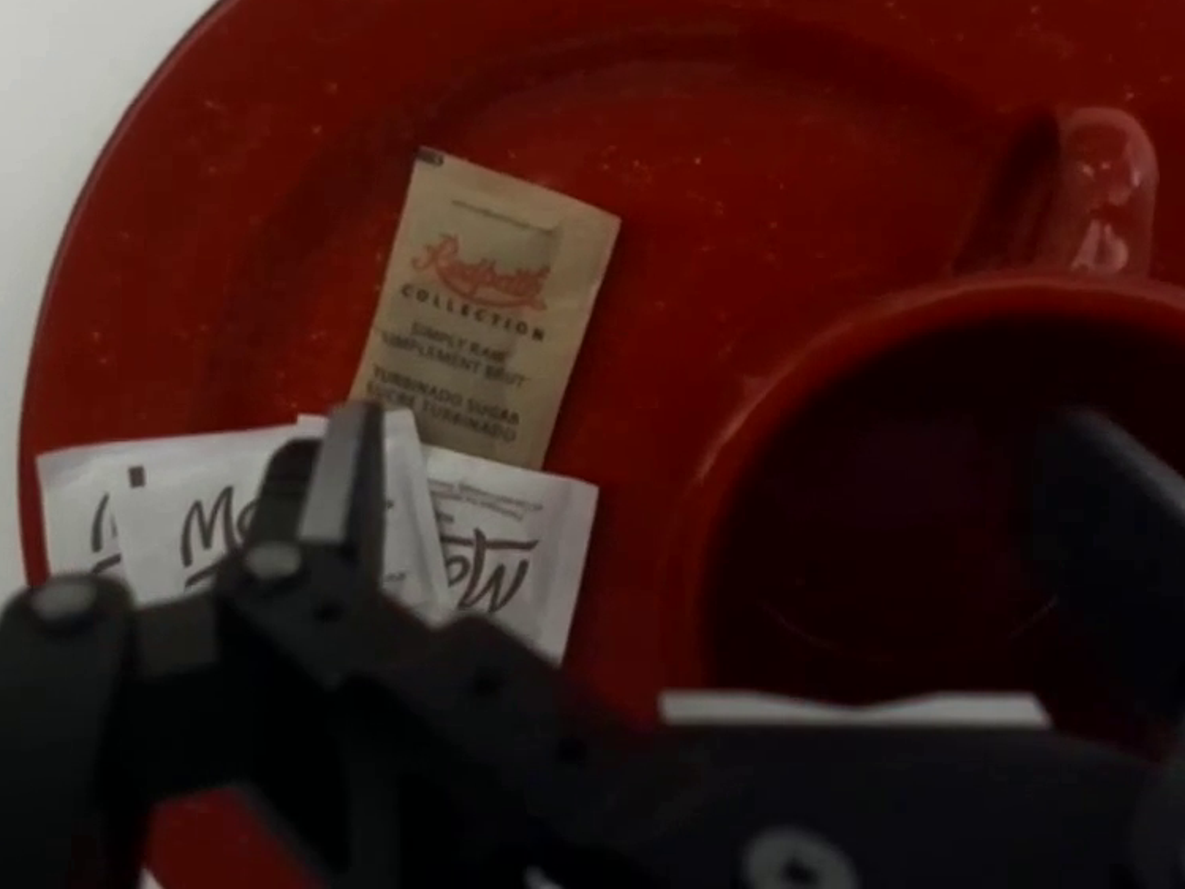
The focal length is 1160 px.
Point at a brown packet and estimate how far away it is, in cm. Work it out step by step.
Position in the image: (500, 245)
Opposite edges: (434, 445), (521, 181)
Size in the image = √((521 − 434)² + (445 − 181)²) = 278 px
True size ≈ 5.8 cm
Distance = focal length × true size / size in the image = 1160 × 5.8 / 278 = 24.2 cm
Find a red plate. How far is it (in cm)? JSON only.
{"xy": [725, 16], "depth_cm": 21.4}
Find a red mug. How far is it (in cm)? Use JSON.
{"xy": [851, 590], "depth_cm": 22.7}
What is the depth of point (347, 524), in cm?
12.7
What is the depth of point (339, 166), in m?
0.234
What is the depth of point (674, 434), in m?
0.235
